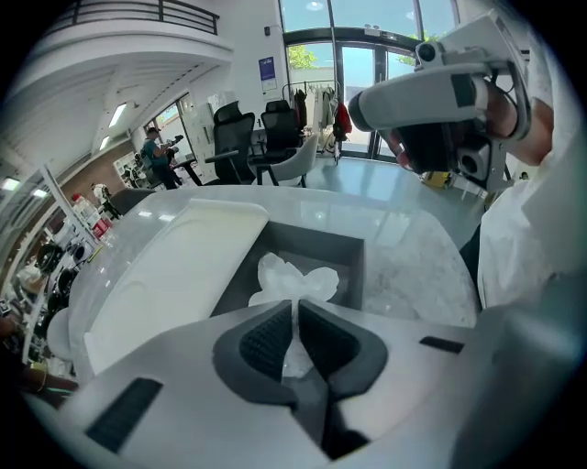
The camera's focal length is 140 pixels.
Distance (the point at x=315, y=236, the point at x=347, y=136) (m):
2.76
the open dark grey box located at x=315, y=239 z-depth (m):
0.16
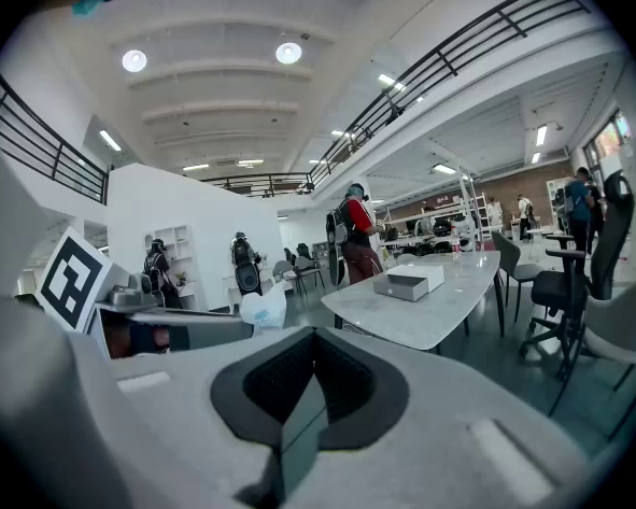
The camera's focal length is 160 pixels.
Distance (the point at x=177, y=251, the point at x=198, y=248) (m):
0.44
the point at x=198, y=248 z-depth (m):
2.80
